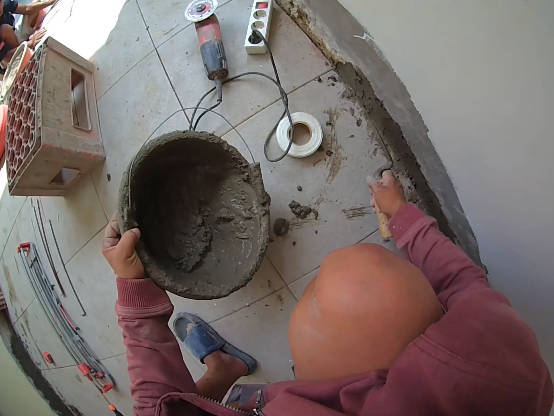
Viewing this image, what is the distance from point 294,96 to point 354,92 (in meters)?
0.153

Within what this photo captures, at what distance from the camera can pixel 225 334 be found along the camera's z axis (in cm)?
62.1

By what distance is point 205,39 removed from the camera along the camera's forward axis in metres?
0.510

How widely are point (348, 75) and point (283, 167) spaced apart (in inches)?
10.93

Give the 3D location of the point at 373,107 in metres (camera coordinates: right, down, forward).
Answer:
(0.224, -0.231, 0.509)

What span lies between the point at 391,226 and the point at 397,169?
19.8 cm

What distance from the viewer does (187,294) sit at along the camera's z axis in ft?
1.163

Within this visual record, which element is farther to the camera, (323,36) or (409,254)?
(323,36)

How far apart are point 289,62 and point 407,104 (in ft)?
1.129

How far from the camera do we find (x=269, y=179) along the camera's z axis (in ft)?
1.933

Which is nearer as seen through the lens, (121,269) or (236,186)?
(121,269)

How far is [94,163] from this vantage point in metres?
0.591

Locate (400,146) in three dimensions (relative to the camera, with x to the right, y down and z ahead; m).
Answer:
(0.284, -0.137, 0.504)

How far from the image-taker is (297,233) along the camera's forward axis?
58.8 centimetres

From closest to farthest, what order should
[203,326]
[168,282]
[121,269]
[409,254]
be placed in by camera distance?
[121,269], [168,282], [409,254], [203,326]

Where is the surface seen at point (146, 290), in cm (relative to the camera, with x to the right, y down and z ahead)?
(-18.7, 12.3, 30.5)

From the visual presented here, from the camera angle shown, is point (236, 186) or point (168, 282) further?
point (236, 186)

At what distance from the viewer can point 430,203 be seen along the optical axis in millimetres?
519

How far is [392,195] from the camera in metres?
0.416

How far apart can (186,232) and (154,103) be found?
0.399 metres

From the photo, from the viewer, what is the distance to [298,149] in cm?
54.6

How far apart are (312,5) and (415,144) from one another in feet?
1.235

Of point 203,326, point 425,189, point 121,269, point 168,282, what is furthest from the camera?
point 203,326
